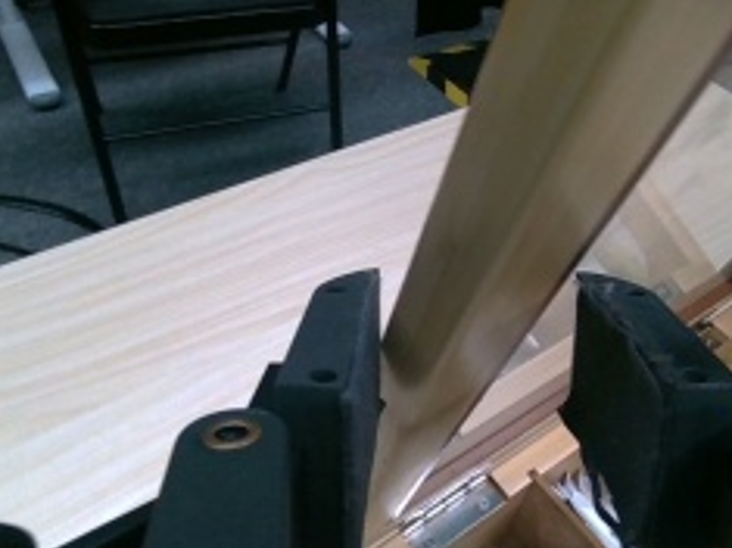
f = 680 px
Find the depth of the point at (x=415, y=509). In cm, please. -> Roughly 22.6 cm.
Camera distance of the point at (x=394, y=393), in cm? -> Roughly 11.1 cm.
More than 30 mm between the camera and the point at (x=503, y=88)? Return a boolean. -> True
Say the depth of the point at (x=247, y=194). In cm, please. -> Roughly 45.3 cm.
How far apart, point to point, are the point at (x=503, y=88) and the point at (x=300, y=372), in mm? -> Roughly 38 mm.
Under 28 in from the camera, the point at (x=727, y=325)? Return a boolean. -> True
